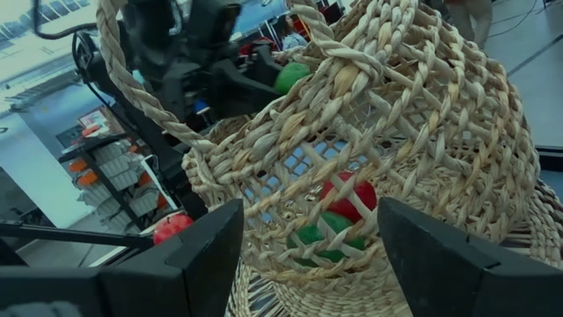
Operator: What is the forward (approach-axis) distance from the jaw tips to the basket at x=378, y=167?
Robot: The basket at x=378, y=167: 5.2 centimeters.
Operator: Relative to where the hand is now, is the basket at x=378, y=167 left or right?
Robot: It's right for the basket at x=378, y=167.
